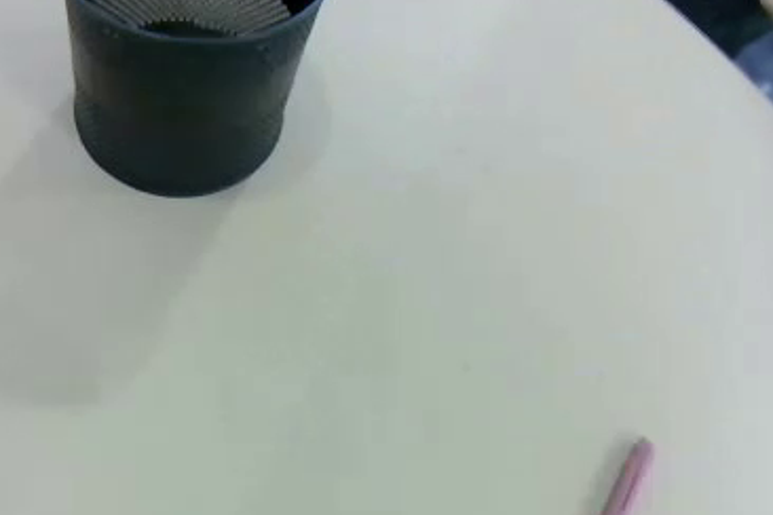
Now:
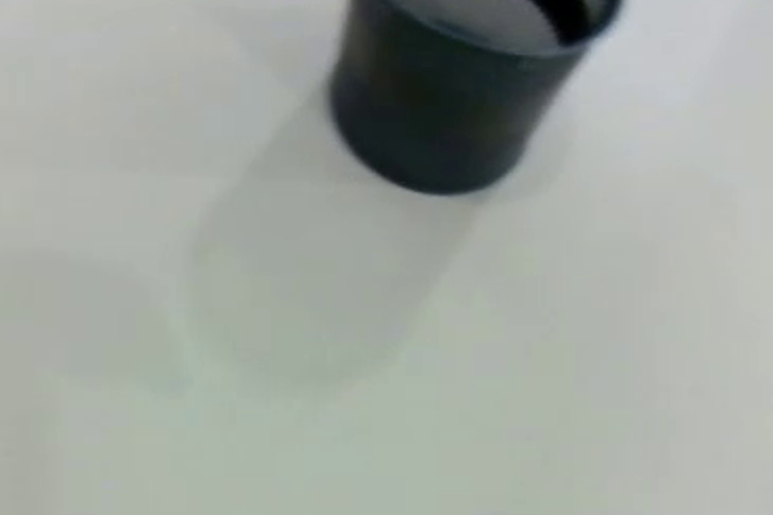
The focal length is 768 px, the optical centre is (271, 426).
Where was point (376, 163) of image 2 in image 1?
[121, 174]
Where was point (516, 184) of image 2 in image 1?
[269, 179]
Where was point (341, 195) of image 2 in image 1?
[89, 208]
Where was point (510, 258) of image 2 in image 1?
[263, 254]
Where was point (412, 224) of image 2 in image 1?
[161, 230]
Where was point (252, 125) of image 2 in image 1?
[2, 148]
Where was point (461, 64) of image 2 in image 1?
[164, 64]
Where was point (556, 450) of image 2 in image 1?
[324, 443]
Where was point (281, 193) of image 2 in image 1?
[30, 212]
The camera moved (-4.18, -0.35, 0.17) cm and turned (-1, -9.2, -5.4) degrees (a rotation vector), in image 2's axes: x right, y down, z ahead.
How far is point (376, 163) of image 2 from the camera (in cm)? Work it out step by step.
In image 1: (121, 174)
Lens distortion: too large to triangulate
Depth ≈ 27.3 cm
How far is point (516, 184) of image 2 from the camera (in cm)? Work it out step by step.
In image 1: (269, 179)
Lens distortion: too large to triangulate
Depth ≈ 28.0 cm
